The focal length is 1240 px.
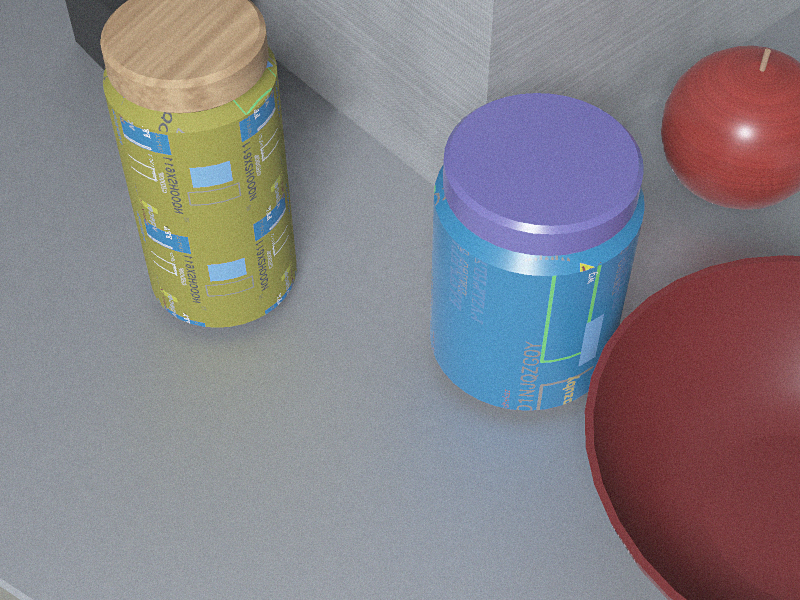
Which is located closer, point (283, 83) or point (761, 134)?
point (761, 134)

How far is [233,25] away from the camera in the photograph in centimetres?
43.7

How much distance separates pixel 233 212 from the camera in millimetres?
467

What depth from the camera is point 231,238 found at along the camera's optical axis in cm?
47.7

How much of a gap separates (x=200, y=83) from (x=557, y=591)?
0.22m

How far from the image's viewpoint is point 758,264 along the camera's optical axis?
476 mm

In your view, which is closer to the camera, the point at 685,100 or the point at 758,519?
the point at 758,519

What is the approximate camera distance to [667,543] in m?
0.45

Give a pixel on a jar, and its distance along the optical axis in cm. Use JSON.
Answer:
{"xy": [532, 247], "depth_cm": 42.0}

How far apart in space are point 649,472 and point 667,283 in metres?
0.11

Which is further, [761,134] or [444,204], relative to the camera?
[761,134]

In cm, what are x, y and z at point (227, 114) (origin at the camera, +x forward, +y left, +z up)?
(43.4, 6.0, 6.5)

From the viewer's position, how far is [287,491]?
474 mm

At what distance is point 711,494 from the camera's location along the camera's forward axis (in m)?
0.47

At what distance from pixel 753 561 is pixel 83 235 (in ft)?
1.04

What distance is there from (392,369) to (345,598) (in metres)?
0.10

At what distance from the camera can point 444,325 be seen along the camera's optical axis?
480 mm

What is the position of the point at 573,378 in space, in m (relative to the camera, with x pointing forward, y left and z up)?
(0.480, -0.067, -0.030)
